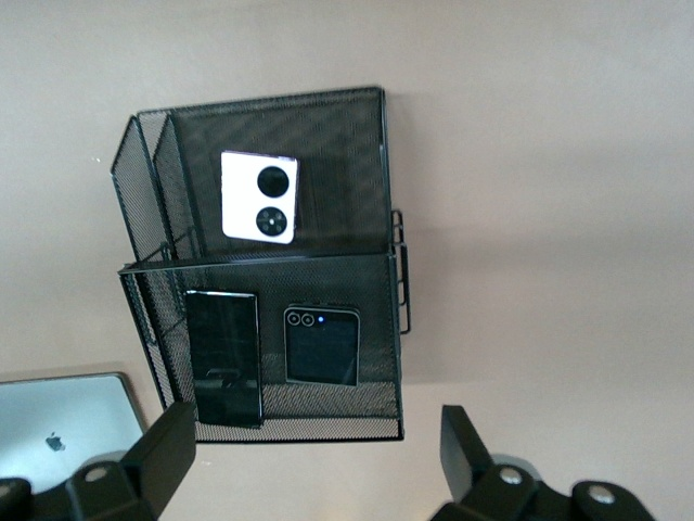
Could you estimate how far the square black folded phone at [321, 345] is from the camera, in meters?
The square black folded phone at [321, 345] sits about 0.401 m away.

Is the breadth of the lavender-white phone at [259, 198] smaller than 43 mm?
no

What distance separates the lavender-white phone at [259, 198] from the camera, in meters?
That's 0.417 m.

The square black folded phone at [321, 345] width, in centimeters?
Approximately 7.0 cm.

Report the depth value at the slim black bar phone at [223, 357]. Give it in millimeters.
Roughly 421 mm from the viewpoint.

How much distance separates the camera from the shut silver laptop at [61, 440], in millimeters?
Depth: 658 mm.

